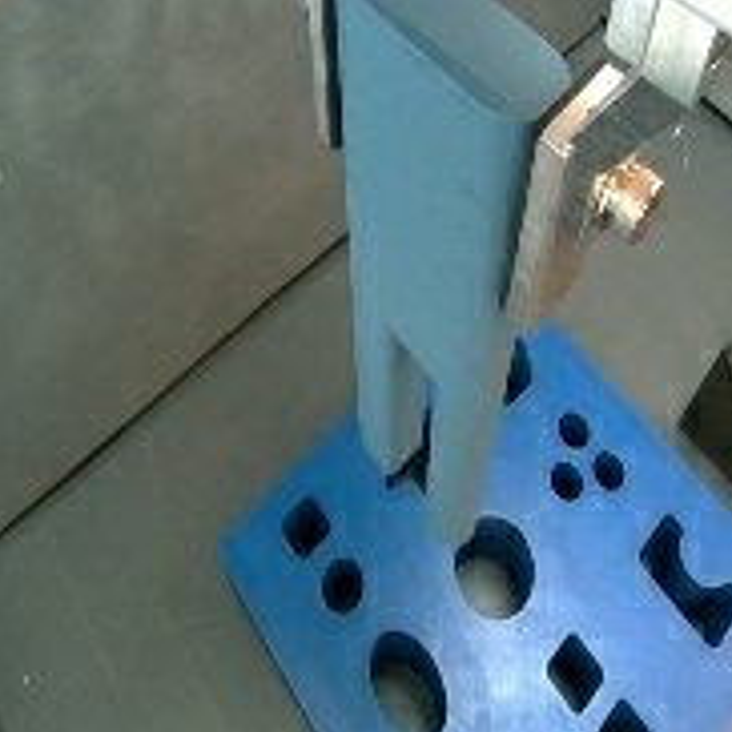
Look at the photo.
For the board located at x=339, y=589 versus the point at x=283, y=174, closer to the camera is the board located at x=339, y=589.
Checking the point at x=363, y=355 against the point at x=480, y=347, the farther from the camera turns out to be the point at x=363, y=355.
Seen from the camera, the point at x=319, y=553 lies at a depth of 352 mm.
